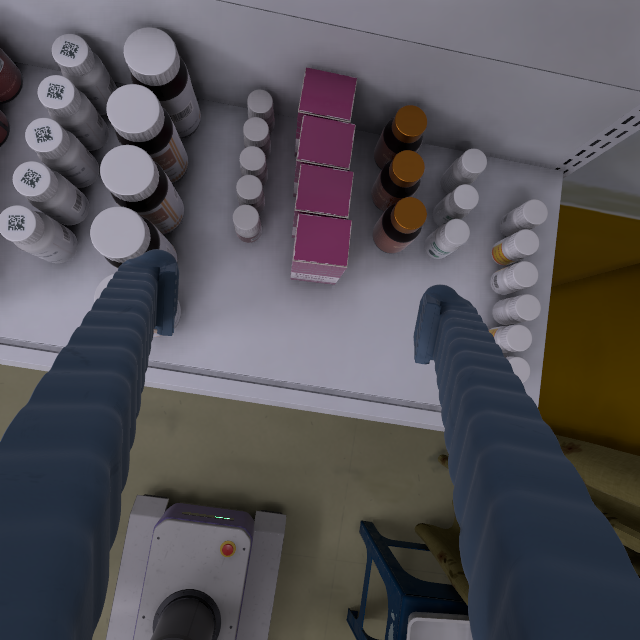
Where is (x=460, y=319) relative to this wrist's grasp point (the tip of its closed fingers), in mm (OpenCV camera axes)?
(88, 10, -58)

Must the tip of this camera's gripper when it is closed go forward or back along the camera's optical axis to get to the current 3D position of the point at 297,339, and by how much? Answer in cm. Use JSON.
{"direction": "forward", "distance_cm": 23.4}

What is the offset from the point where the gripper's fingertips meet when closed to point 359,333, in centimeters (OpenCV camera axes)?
(6.0, 2.6, 24.1)

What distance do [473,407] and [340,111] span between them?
39.5 centimetres

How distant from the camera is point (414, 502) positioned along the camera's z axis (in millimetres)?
1696

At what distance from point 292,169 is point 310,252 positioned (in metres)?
0.16

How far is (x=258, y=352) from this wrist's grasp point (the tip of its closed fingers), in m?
0.24

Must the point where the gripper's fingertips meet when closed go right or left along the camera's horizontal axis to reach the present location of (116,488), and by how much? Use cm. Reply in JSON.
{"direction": "left", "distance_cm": 3.2}

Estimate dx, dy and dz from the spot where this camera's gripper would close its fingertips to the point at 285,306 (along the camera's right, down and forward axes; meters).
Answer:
(-0.027, -0.005, 0.236)

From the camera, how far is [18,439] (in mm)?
92

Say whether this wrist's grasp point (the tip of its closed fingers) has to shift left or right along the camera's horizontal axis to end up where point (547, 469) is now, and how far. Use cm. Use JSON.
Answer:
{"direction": "right", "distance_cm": 6.5}

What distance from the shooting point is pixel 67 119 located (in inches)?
18.59

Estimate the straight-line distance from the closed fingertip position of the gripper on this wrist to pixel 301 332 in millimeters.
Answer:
237

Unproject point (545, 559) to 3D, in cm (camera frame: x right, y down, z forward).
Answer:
(3.8, 4.1, 7.9)

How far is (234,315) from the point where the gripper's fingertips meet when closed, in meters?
0.24

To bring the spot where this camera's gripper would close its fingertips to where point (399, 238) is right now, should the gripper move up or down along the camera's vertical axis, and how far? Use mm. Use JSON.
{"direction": "up", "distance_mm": 77}

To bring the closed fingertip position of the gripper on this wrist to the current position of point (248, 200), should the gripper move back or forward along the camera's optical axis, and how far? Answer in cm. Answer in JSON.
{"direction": "forward", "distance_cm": 19.3}

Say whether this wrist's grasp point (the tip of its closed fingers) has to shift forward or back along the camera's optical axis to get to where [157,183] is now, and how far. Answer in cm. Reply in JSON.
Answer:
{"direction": "forward", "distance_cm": 13.3}

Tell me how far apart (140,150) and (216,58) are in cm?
13.7

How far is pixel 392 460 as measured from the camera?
1.70 m
